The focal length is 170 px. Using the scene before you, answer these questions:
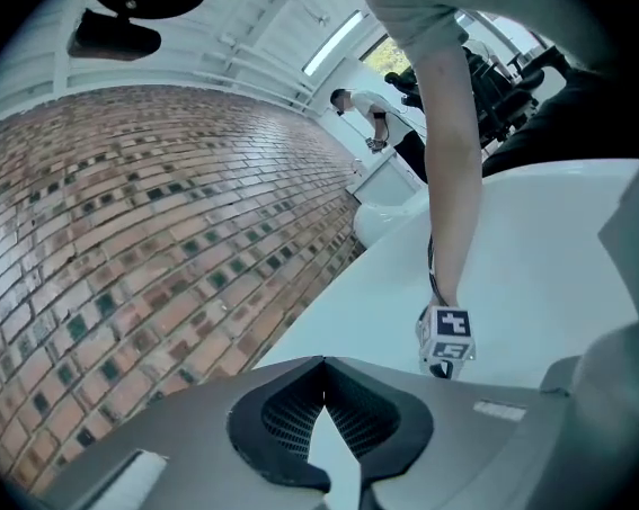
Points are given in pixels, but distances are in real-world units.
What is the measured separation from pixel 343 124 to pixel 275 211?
2672 mm

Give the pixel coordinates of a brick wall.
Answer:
[121,236]

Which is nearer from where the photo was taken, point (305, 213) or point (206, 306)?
point (206, 306)

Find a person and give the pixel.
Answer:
[374,117]

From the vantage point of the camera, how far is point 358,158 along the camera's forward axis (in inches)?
102.98

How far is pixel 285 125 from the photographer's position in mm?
1489

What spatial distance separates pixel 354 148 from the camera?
2561mm

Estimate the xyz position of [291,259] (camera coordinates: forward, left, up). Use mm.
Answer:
(645, 108, -17)

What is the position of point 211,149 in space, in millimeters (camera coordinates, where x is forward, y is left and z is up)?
(659, 506, 515)

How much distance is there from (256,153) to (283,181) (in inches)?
9.67

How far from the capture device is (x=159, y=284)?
0.317 metres

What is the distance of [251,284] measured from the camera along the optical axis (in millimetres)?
489

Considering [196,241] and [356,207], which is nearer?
[196,241]

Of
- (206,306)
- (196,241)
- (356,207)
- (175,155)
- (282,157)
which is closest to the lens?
(206,306)

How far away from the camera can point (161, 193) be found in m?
0.417

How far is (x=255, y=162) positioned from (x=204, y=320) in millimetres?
811

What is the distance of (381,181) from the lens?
51.58 inches

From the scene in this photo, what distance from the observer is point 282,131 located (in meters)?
1.334

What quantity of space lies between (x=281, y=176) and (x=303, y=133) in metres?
1.187
